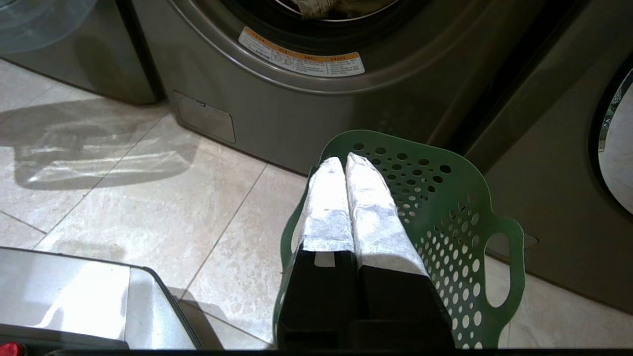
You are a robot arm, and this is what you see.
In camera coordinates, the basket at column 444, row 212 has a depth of 24.4 inches.
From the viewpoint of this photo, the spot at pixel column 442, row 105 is 21.6 inches away.
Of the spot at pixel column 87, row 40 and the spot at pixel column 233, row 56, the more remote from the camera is the spot at pixel column 87, row 40.
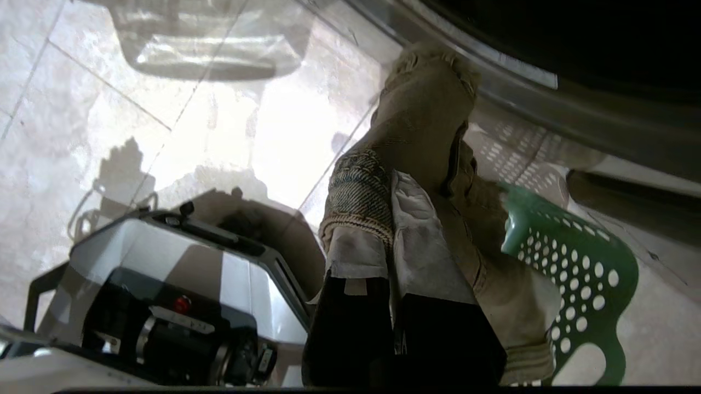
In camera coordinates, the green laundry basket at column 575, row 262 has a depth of 22.3 inches.
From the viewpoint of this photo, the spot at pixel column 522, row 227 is 29.6 inches away.
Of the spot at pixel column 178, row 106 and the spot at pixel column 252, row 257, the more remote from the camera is the spot at pixel column 178, row 106.
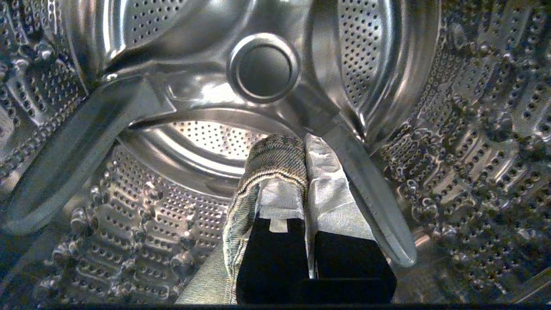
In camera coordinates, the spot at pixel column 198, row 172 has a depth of 21.9 inches.
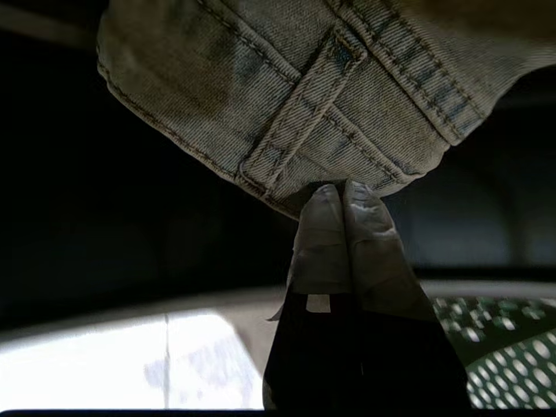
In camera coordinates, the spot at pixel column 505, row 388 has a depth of 19.7 inches.
